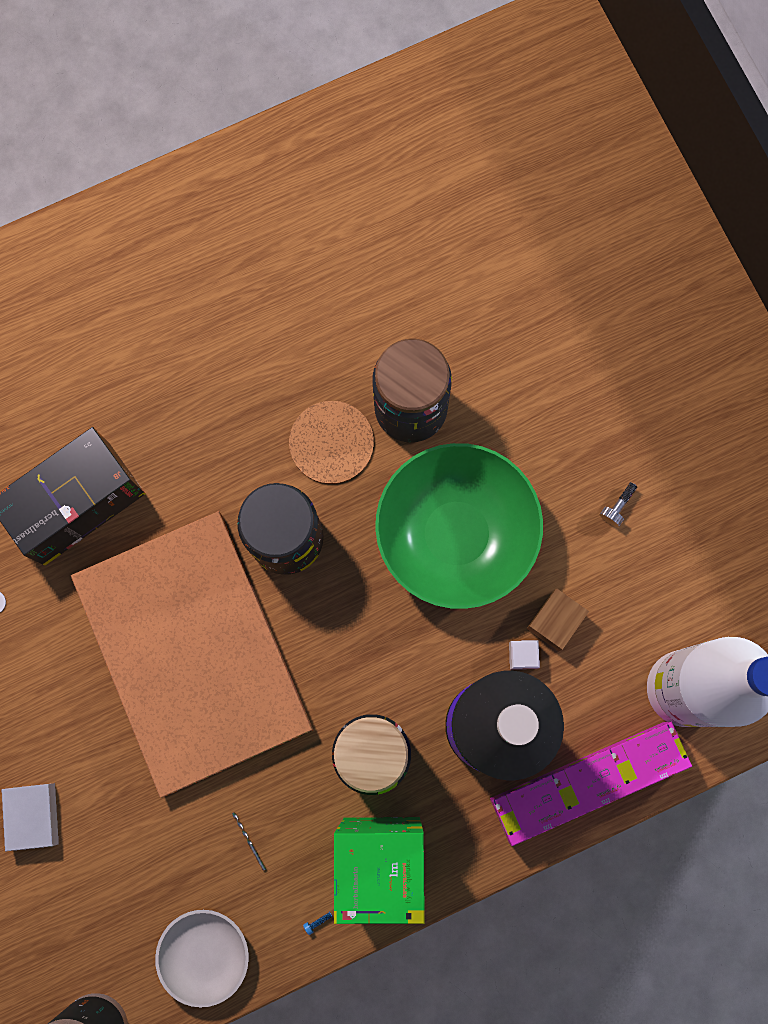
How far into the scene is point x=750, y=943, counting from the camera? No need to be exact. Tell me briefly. Roughly 6 ft.
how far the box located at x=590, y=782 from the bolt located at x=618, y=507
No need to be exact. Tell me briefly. Roughly 1 ft.
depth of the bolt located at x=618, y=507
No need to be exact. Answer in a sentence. The camera is 4 ft from the bolt located at x=618, y=507.
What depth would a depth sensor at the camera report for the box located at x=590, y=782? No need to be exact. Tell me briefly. 4 ft, roughly.
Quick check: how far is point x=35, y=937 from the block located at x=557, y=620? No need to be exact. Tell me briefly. Best guess: 2 ft.
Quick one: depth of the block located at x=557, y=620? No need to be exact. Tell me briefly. Close to 4 ft.
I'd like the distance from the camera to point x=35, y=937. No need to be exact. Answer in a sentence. The camera is 4 ft from point x=35, y=937.
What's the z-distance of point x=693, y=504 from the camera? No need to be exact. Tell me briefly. Roughly 4 ft.
